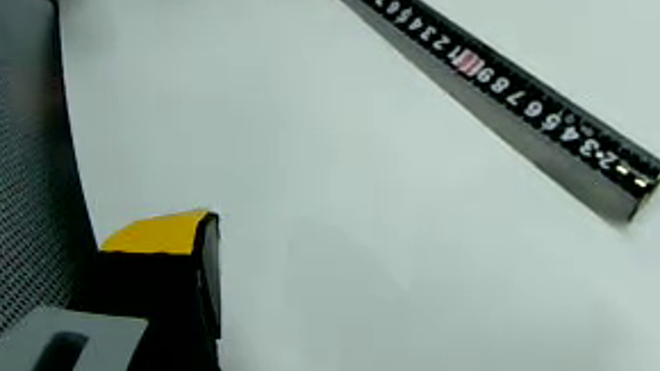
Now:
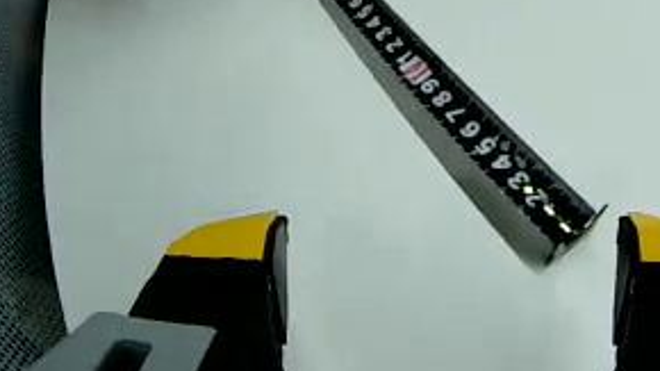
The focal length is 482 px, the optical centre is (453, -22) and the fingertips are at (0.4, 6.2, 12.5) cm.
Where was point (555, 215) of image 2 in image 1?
[629, 173]
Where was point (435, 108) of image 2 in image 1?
[496, 94]
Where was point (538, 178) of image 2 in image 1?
[606, 143]
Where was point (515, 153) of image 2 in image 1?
[580, 124]
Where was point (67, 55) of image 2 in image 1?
[90, 86]
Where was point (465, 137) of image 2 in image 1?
[530, 117]
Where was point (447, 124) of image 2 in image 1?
[510, 107]
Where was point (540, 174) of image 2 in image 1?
[608, 138]
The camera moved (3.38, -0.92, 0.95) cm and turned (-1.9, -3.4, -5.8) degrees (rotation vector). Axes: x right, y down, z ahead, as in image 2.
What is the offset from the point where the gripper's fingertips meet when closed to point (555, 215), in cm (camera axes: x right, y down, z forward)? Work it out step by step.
Match in image 1: (629, 173)
Lens distortion: too large to triangulate
Depth by eye ~ 15.9 cm
Right of the camera ~ 3.7 cm
Down from the camera ~ 8.7 cm
Offset = (right, down, depth) - fingertips = (3.7, 8.7, 15.9) - (0.4, 6.2, 12.5) = (3.3, 2.5, 3.4) cm
Between the fingers? no
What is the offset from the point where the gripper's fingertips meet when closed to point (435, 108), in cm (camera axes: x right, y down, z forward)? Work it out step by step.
Match in image 1: (496, 94)
Lens distortion: small
With the camera's turn undone = (496, 94) rotated by (1.9, 3.4, 5.8) degrees = (513, 83)
Disparity in x = 513 - 435 = 78 px
Pixels from centre = 513 - 453 = 60 px
Depth = (focal length * move right - pixels from centre * move ahead) / disparity = (482 * 3.38 - 60 * 0.95) / 78 = (1629.16 - 57) / 78 = 1572.16 / 78 = 20.2 cm
Right of the camera = (x - centre x) * depth / focal length = (435 - 453) * 20.2 / 482 = -0.8 cm
Down from the camera = (y - centre y) * depth / focal length = (108 - (-22)) * 20.2 / 482 = 5.4 cm
Offset = (right, down, depth) - fingertips = (-0.8, 5.4, 20.2) - (0.4, 6.2, 12.5) = (-1.2, -0.8, 7.7) cm
Between the fingers? no
